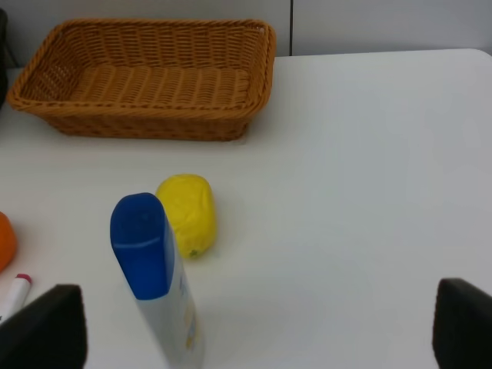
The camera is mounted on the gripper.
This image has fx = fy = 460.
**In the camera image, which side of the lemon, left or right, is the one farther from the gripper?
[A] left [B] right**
A

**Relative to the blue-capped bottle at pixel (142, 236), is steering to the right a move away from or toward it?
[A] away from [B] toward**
A

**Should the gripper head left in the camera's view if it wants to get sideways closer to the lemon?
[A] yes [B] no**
A

